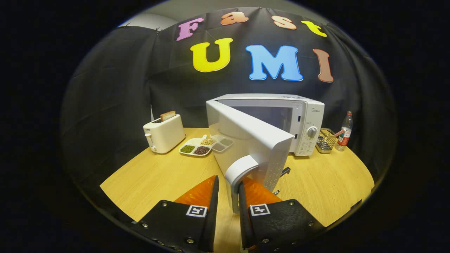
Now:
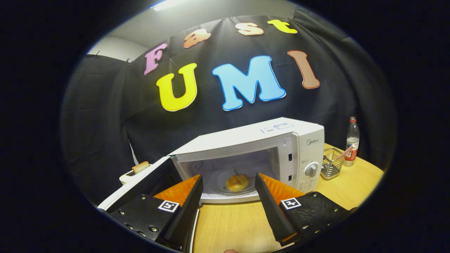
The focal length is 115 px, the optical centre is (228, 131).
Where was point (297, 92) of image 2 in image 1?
[312, 81]
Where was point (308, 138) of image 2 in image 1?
[313, 107]
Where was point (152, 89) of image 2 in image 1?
[184, 52]
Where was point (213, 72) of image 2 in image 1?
[247, 48]
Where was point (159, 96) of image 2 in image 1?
[192, 59]
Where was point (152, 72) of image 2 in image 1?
[186, 39]
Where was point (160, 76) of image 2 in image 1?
[195, 43]
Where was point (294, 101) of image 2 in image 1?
[308, 87]
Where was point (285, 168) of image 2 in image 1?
[294, 126]
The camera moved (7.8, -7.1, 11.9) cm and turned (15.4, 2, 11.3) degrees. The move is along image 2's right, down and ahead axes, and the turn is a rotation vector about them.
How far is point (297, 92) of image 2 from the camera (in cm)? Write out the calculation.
Match in image 1: (312, 81)
Lens distortion: too large to triangulate
Depth ≈ 50.0 cm
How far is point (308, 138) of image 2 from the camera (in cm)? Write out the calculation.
Match in image 1: (313, 107)
Lens distortion: too large to triangulate
Depth ≈ 19.4 cm
